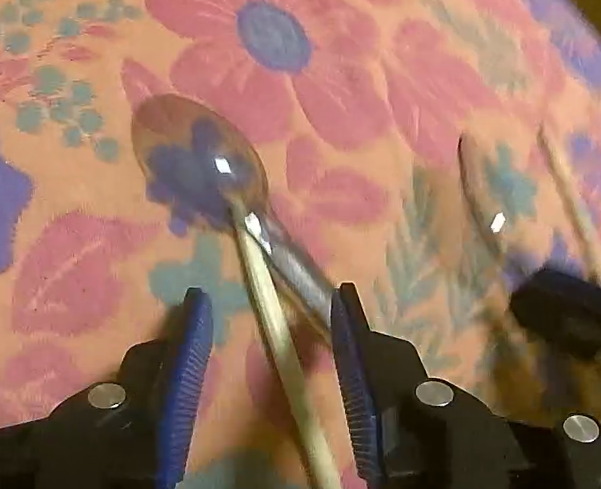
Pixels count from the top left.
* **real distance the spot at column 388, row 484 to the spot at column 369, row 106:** 6 in.
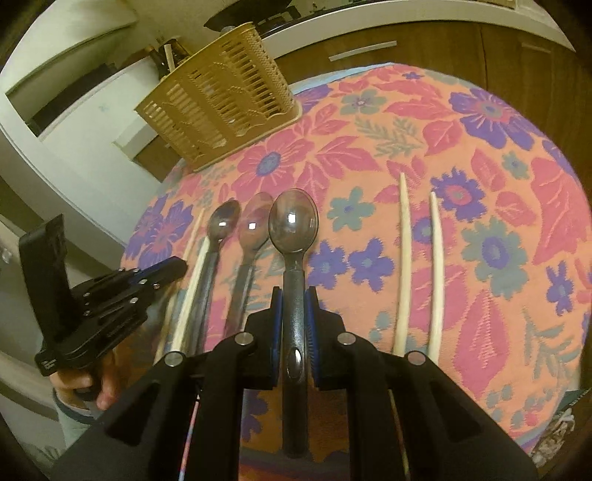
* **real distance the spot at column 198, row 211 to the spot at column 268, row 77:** 7 in.
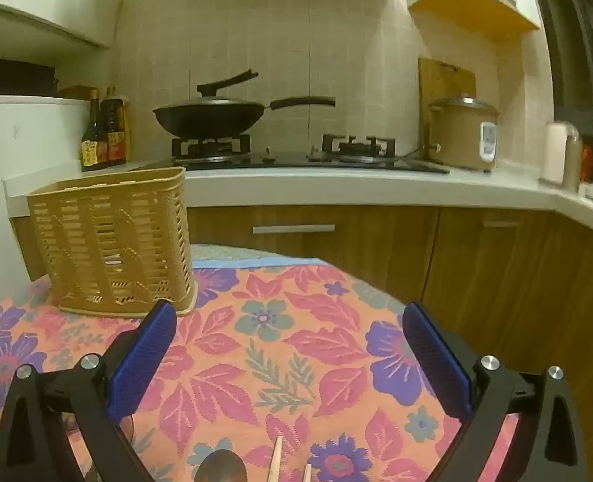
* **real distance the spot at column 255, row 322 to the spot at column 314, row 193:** 10 in.
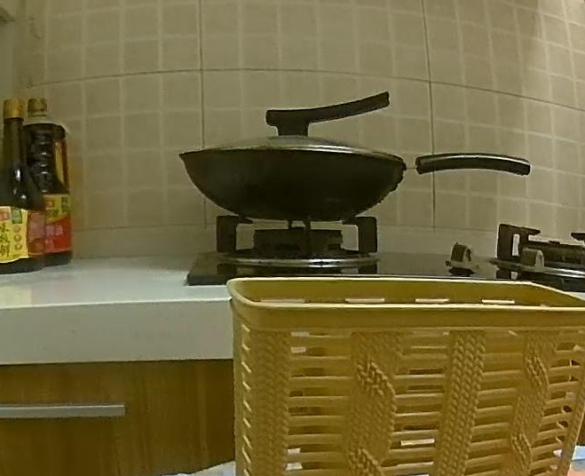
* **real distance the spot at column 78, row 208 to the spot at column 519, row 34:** 40 in.
